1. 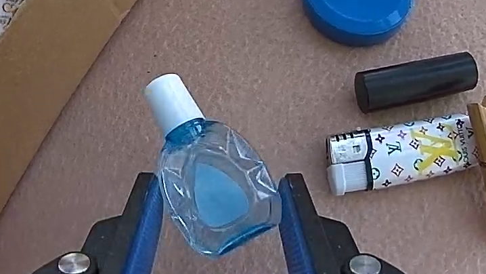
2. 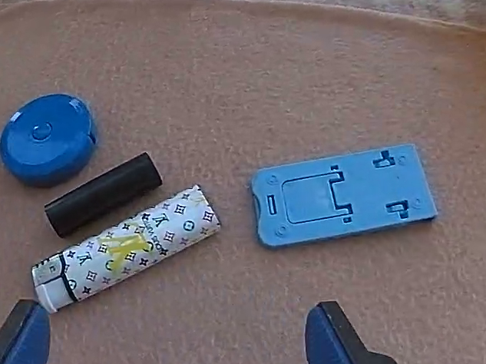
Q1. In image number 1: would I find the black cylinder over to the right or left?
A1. right

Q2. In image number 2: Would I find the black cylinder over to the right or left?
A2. left

